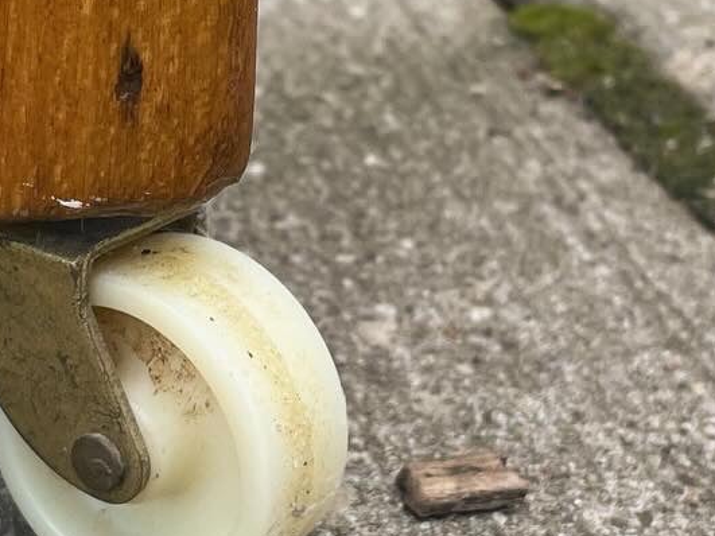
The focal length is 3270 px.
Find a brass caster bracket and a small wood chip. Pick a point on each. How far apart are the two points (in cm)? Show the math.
Brass caster bracket: pixel (54, 342), depth ≈ 34.4 cm
Small wood chip: pixel (459, 484), depth ≈ 37.6 cm
Offset in the image plane ≈ 4.8 cm
Depth offset = 37.6 − 34.4 = 3.2 cm
Distance = √(offset in the image plane² + depth offset²) = √(4.8² + 3.2²) = 5.8 cm
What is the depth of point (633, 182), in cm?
47.2
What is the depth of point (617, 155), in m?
0.48
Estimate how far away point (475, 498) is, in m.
0.38
